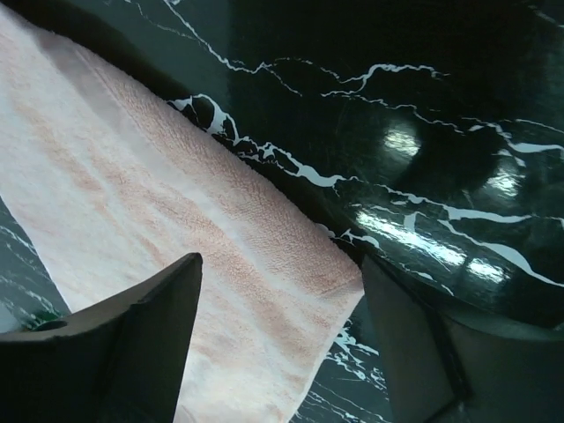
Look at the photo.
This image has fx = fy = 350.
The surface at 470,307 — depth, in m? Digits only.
0.087

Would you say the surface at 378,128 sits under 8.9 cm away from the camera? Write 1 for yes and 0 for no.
0

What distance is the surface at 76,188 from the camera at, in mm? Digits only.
257

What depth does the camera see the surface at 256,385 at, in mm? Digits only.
372

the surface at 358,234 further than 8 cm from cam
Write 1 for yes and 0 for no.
1

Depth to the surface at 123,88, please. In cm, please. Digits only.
16.3

